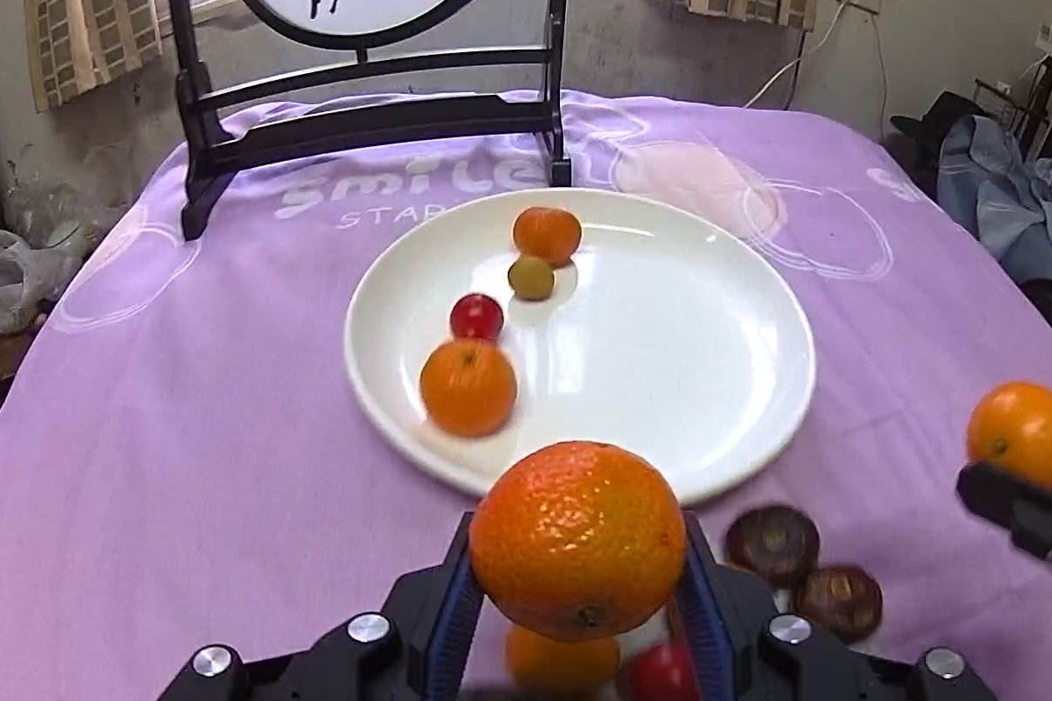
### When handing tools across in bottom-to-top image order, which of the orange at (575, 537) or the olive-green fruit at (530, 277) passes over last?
The olive-green fruit

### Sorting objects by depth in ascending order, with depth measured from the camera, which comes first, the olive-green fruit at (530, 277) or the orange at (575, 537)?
The orange

